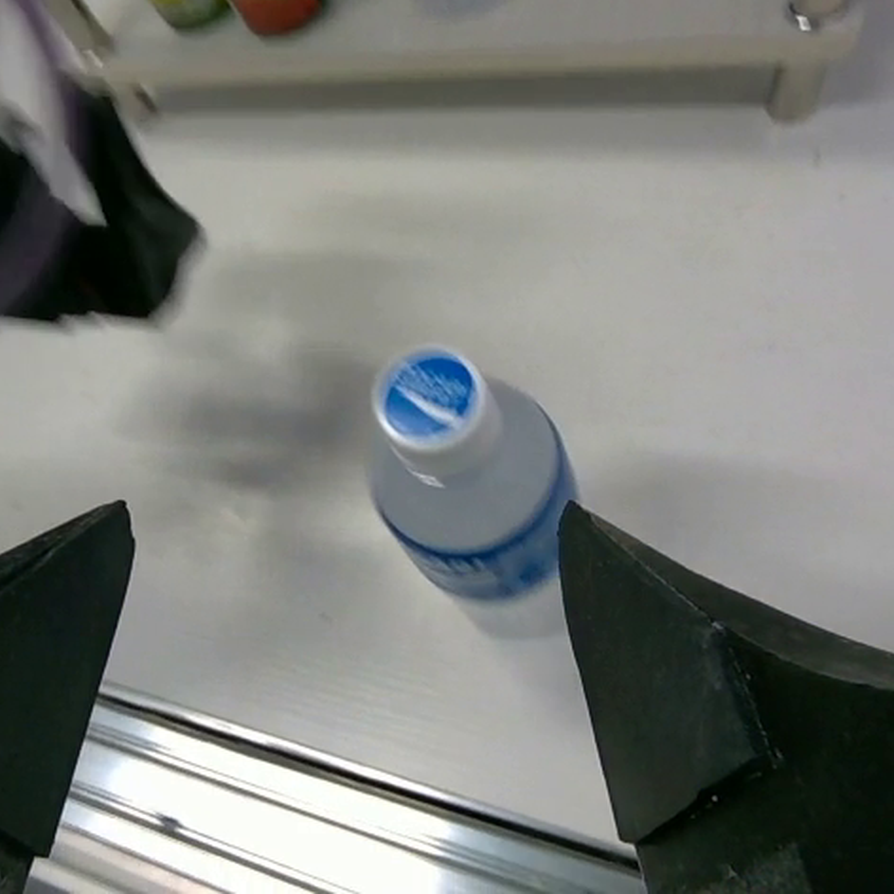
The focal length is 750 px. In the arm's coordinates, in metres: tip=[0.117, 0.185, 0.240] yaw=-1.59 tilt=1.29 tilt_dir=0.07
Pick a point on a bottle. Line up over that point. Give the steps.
Bottle: at (472, 482)
Going straight down, the gripper lands at: (506, 660)
Error right in the image ≈ 0.017 m, ignoring height (the point only appears left of the landing spot because of the viewpoint)
Error up in the image ≈ 0.027 m
Image right, in the arm's axes = (cos(yaw), sin(yaw)) = (cos(-1.59), sin(-1.59)) = (-0.019, -1.000)
Image up, in the arm's axes = (-sin(yaw), cos(yaw)) = (1.000, -0.019)
Move = error right * image right + error up * image up = 0.017 * (-0.019, -1.000) + 0.027 * (1.000, -0.019) = (0.027, -0.018) m
New position = tip + move = (0.117, 0.185) + (0.027, -0.018) = (0.144, 0.167) m
Length of the move = sqrt(0.027^2 + (-0.018)^2) = 0.032 m
Lined up already (within 0.02 m)? 0.032 >= 0.02, so no
